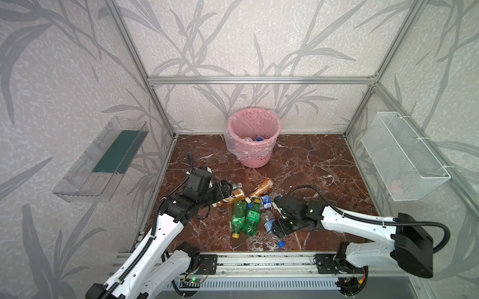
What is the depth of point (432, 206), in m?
0.694
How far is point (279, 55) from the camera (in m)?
0.900
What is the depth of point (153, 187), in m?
1.036
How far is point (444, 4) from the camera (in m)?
0.648
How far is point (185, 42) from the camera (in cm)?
85.1
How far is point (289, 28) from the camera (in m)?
0.813
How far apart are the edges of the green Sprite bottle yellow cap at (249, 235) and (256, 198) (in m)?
0.166
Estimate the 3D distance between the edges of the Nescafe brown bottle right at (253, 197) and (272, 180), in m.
0.125
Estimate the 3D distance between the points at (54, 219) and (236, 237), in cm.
60.6
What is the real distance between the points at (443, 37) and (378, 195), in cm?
72.5
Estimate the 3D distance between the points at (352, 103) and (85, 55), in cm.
128.2
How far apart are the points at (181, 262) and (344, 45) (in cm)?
112.1
